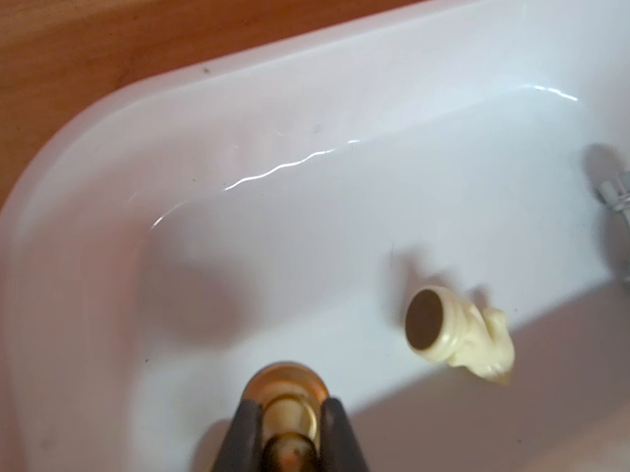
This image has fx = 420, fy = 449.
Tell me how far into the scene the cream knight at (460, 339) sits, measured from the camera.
Approx. 153 millimeters.
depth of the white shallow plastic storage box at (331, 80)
Approx. 126 millimeters.
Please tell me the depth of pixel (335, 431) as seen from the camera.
Approx. 87 millimeters.
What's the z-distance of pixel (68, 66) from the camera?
Approx. 157 millimeters.
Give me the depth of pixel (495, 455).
Approx. 169 millimeters.
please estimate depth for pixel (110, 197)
Approx. 116 millimeters.
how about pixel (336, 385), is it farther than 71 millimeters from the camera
Yep.
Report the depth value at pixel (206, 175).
Approx. 148 millimeters.
